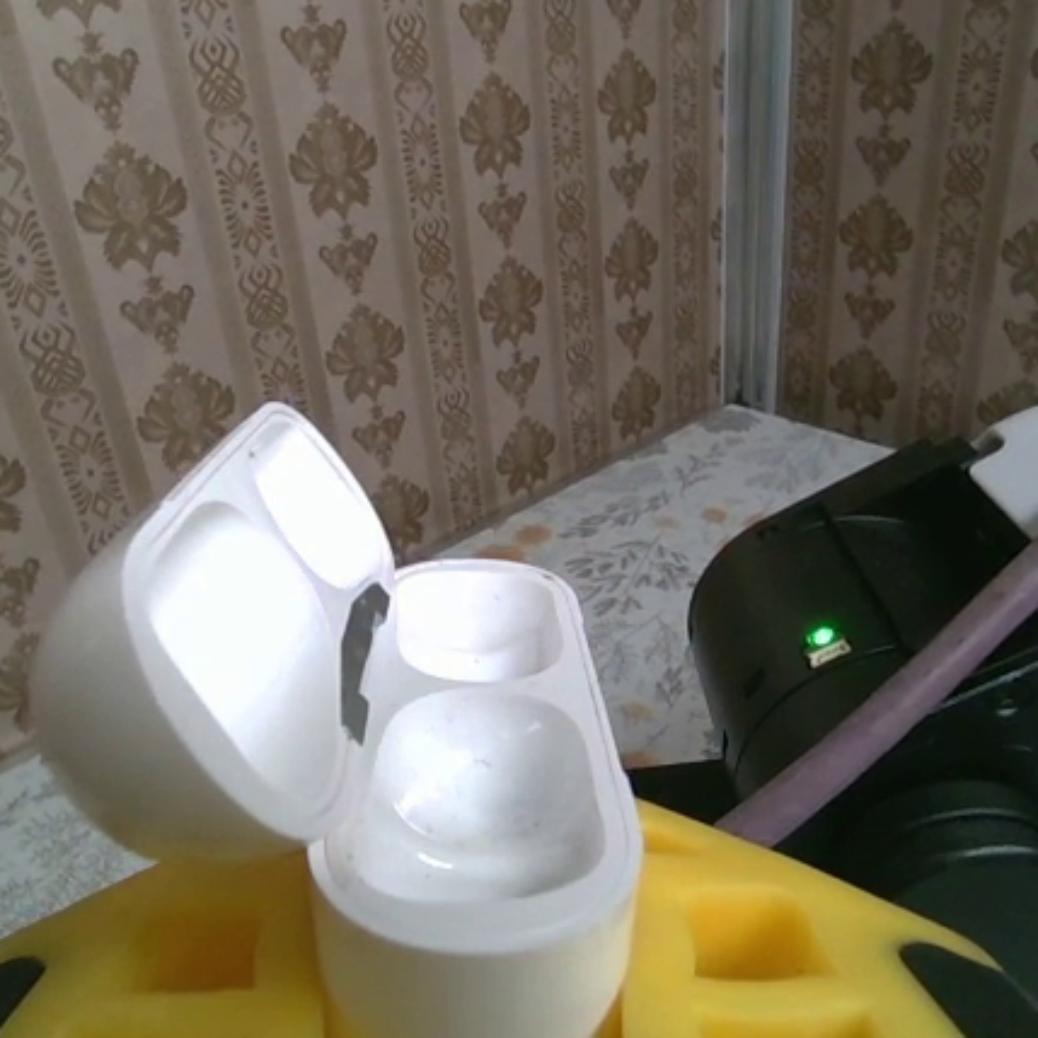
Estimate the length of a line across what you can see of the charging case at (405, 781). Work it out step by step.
Physical size ≈ 4.1 cm
Endpoints: (147, 514), (614, 998)
Apparent size = √((614 - 147)² + (998 - 514)²) = 673 px
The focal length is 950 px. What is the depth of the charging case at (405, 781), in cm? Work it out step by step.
Depth = focal length × physical size / apparent size = 950 × 4.1 / 673 = 5.8 cm
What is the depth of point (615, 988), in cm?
5.7
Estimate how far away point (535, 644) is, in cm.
9.0
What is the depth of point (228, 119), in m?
0.58
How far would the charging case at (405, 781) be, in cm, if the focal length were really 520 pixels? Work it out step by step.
Depth = focal length × physical size / apparent size = 520 × 4.1 / 673 = 3.2 cm
